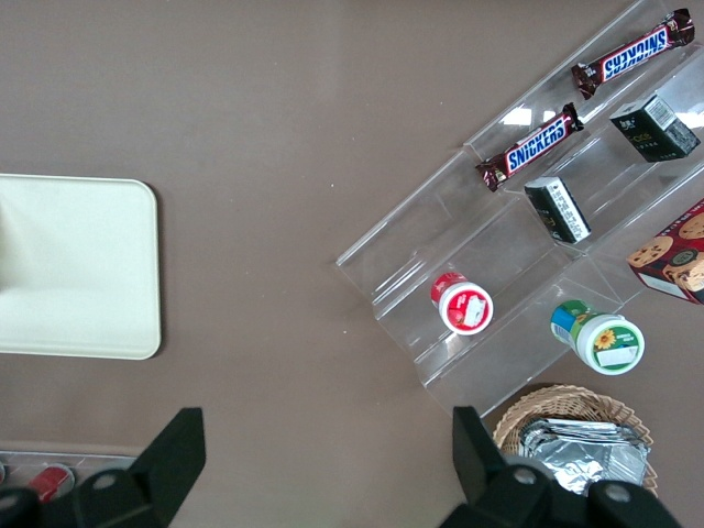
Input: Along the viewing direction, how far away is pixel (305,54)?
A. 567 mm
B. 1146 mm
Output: A
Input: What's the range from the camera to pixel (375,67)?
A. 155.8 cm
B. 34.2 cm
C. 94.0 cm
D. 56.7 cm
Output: D
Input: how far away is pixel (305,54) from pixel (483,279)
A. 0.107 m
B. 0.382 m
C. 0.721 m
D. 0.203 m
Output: B
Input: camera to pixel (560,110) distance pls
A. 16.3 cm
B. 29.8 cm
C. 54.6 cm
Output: C
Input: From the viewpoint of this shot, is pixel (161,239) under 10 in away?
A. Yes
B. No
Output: B
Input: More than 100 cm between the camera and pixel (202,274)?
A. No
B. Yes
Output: A
